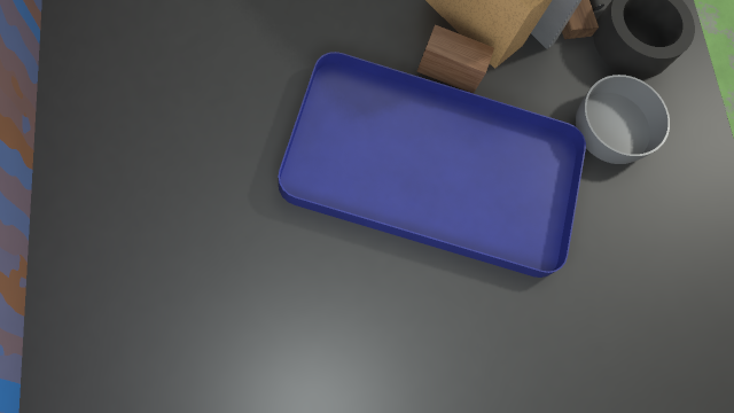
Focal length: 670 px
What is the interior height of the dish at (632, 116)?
33 mm
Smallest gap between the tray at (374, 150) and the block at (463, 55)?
15 mm
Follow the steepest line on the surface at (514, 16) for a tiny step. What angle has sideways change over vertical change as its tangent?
0°
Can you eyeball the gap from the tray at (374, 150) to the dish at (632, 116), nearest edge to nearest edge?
6 mm
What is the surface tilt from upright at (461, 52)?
90°
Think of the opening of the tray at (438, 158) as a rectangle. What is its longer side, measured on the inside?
319 mm
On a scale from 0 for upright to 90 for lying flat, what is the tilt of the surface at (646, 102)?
8°
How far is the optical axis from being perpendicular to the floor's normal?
70°
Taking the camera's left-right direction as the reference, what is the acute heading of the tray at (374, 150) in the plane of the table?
15°
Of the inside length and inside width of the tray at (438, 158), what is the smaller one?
180 mm
